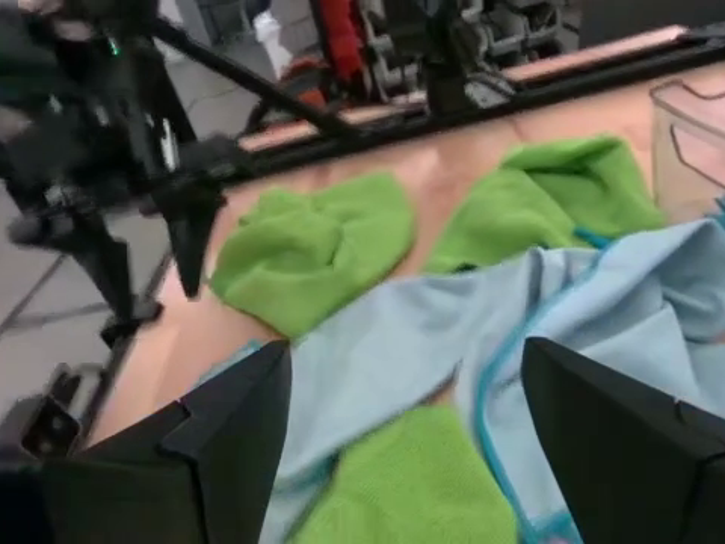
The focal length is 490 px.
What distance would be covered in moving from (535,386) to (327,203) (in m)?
0.44

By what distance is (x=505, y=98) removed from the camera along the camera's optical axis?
636 mm

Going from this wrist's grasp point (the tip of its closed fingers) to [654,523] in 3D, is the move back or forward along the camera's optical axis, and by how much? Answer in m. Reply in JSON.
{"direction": "back", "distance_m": 0.044}

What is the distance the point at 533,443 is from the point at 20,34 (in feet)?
1.34

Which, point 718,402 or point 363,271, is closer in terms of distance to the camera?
point 718,402

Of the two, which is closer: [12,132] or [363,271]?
[12,132]

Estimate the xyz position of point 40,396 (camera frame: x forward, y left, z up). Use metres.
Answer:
(0.332, 0.223, -0.086)

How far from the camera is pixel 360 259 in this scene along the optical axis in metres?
0.41

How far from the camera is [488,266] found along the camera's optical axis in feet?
1.24

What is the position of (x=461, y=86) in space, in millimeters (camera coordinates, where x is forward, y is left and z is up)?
(632, -128, 239)

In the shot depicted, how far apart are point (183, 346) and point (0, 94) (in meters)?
0.22

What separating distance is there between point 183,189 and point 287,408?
265mm

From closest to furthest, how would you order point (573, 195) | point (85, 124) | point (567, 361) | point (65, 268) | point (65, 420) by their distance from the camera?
point (567, 361), point (85, 124), point (65, 420), point (573, 195), point (65, 268)

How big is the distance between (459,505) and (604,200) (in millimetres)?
268

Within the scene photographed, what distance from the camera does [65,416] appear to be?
34.3 cm

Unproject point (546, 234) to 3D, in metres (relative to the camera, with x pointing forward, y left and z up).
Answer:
(0.360, -0.135, 0.027)

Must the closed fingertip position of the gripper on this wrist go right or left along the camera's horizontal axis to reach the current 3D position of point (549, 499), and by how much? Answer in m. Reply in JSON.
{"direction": "right", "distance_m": 0.080}

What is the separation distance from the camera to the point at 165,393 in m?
0.38

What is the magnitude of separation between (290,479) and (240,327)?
0.18 meters

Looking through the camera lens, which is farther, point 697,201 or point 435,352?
point 697,201

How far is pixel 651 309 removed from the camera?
0.28 metres

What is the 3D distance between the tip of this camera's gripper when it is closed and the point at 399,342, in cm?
22.6

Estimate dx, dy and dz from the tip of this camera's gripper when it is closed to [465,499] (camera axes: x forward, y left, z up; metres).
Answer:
(0.129, -0.041, -0.092)

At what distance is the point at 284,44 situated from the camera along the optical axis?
2576mm

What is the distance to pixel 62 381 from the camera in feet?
1.19

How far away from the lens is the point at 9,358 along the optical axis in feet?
6.25

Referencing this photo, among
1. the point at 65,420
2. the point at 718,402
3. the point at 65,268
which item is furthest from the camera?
the point at 65,268
